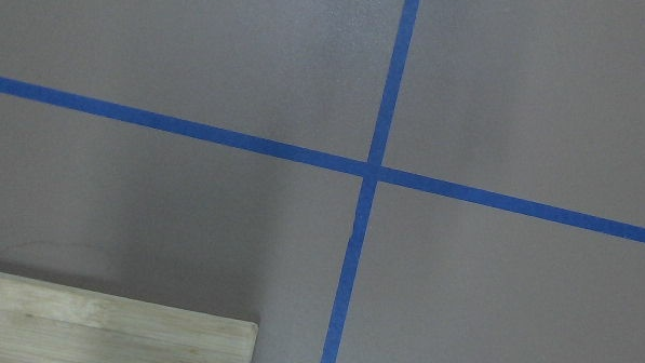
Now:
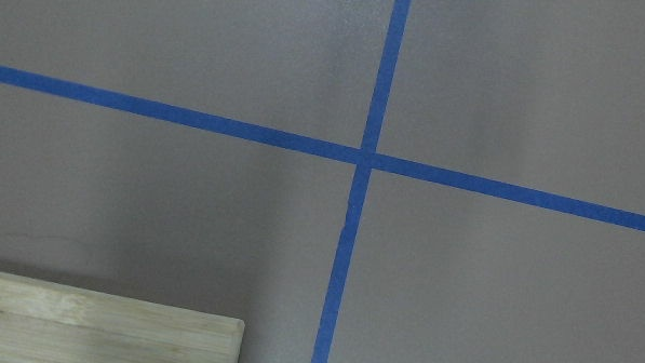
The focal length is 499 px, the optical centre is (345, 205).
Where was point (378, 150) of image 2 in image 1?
[384, 164]
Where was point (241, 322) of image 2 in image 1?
[255, 325]
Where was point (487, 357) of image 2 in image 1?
[486, 358]
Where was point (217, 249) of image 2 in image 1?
[232, 256]
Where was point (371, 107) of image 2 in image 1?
[377, 123]
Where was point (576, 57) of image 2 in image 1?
[568, 77]
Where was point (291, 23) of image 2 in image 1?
[302, 44]
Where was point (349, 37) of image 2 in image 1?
[356, 57]
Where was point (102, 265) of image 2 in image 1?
[123, 271]
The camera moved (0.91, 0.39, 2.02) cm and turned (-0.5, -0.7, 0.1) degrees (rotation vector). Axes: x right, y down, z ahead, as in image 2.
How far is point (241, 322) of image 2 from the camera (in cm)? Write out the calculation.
Same point in image 1: (255, 325)
Lens distortion: small
Without the rotation = (255, 325) rotated by (0.5, 0.7, -0.1) degrees = (262, 320)
Parallax in x = 262 − 241 = 21 px
Pixels from centre = 262 − 345 = -83 px
Depth = (focal length × move right − pixels from centre × move ahead) / parallax = (499 × 0.91 − (-83) × 2.02) / 21 = (454.09 − (-167.66)) / 21 = 621.75 / 21 = 29.6 cm
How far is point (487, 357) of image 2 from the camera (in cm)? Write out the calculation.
Same point in image 1: (486, 358)
Lens distortion: small
Without the rotation = (486, 358) rotated by (0.5, 0.7, -0.1) degrees = (492, 354)
Parallax in x = 492 − 487 = 5 px, too small to triangulate
Depth ≈ 32.3 cm
